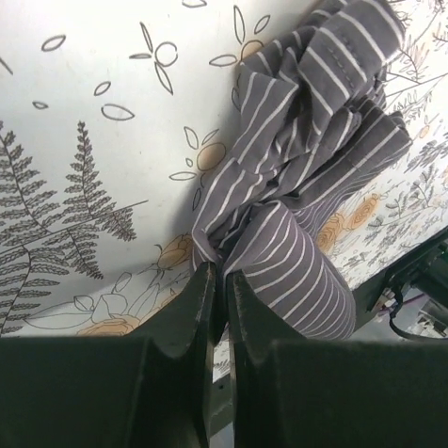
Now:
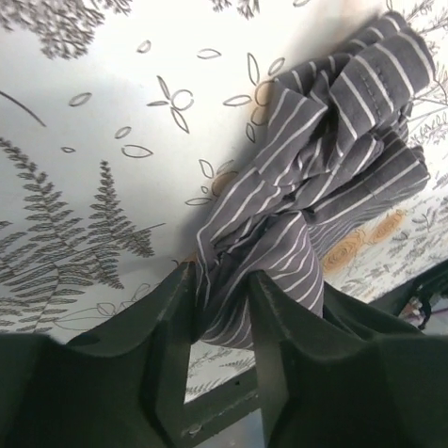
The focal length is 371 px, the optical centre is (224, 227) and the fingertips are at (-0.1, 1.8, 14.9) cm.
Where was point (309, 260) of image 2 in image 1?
[299, 245]
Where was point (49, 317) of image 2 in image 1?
[19, 314]
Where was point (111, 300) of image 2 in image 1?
[89, 292]
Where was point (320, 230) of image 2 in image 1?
[310, 210]
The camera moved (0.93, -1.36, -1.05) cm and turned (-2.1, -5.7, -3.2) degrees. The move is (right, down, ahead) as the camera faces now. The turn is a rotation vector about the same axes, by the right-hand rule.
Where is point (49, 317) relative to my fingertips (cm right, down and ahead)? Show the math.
In image 1: (19, 314)
Lens distortion: small
With the camera's turn undone = (19, 314) rotated by (2.1, 5.7, 3.2) degrees = (62, 286)
Disparity in y = 286 - 317 = -31 px
Pixels from centre = 286 - 227 = 59 px
Depth = (focal length * move down - pixels from centre * move ahead) / disparity = (371 * (-1.36) - 59 * (-1.05)) / (-31) = (-504.56 - (-61.95)) / (-31) = -442.61 / (-31) = 14.3 cm
Right of the camera = (x - centre x) * depth / focal length = (49 - 224) * 14.3 / 371 = -6.7 cm
Down from the camera = (y - centre y) * depth / focal length = (317 - 227) * 14.3 / 371 = 3.5 cm
From the fingertips = (right, down, depth) - fingertips = (-6.7, 3.5, 14.3) - (-0.1, 1.8, 14.9) = (-6.6, 1.7, -0.6) cm
If I closed now, would that point be between the fingertips? no
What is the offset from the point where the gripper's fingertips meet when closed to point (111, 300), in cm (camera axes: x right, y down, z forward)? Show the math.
In image 1: (89, 292)
Lens distortion: small
With the camera's turn undone = (89, 292) rotated by (2.1, 5.7, 3.2) degrees = (127, 270)
Disparity in y = 270 - 300 = -30 px
Pixels from centre = 270 - 227 = 43 px
Depth = (focal length * move down - pixels from centre * move ahead) / disparity = (371 * (-1.36) - 43 * (-1.05)) / (-30) = (-504.56 - (-45.15)) / (-30) = -459.41 / (-30) = 15.3 cm
Right of the camera = (x - centre x) * depth / focal length = (111 - 224) * 15.3 / 371 = -4.7 cm
Down from the camera = (y - centre y) * depth / focal length = (300 - 227) * 15.3 / 371 = 3.0 cm
From the fingertips = (right, down, depth) - fingertips = (-4.7, 3.0, 15.3) - (-0.1, 1.8, 14.9) = (-4.6, 1.2, 0.4) cm
If I closed now, would that point be between the fingertips? maybe
